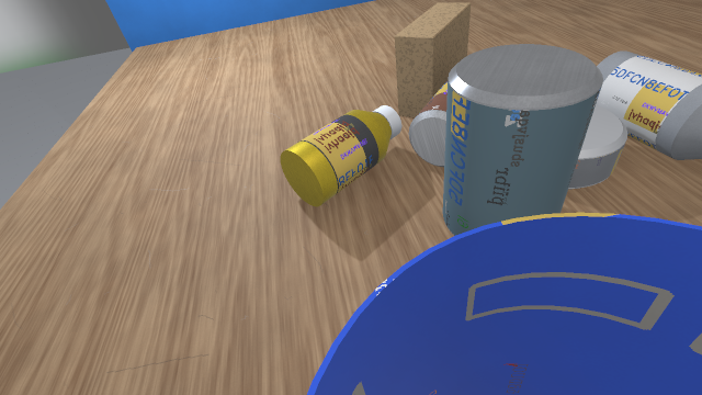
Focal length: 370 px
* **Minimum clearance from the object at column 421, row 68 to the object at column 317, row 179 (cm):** 4.9
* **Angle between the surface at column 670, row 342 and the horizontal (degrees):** 89
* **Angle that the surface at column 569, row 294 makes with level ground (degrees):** 89
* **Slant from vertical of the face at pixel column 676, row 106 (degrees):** 35
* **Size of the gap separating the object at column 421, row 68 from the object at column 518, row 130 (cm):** 11.0
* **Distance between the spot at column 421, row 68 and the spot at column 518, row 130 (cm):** 19.1
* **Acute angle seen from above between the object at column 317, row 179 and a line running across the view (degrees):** 45
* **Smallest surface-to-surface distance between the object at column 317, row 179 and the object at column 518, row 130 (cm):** 6.3
